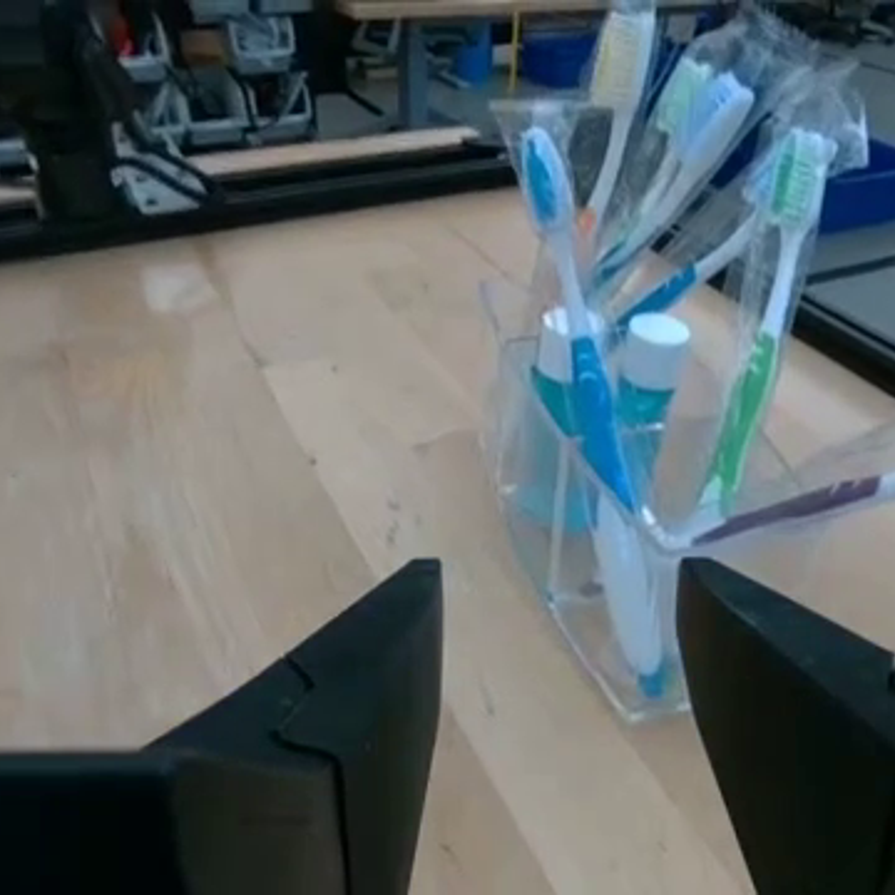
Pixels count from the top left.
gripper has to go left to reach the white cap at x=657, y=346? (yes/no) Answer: No
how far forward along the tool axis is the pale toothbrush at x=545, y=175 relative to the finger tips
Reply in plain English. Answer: 15.8 cm in the pointing direction.
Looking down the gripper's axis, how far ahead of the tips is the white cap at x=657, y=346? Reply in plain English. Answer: 17.9 cm along the approach axis.
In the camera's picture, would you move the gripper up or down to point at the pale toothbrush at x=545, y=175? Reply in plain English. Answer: Up, as the camera sees it.
